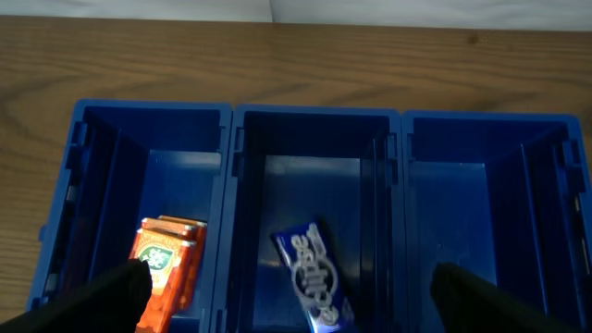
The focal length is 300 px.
Report the 3D vector pointing from the gripper's fingertips to the blue mint pack. Axes: x right, y down, z forward. Units: millimeters.

[9, 30, 107]

